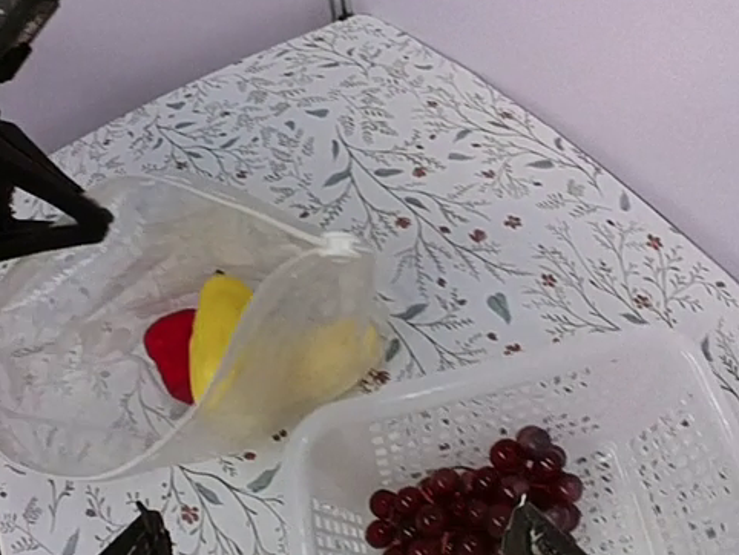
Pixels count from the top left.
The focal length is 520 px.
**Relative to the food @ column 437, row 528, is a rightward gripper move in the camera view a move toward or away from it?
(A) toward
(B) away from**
(A) toward

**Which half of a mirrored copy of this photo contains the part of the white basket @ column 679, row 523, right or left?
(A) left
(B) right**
(A) left

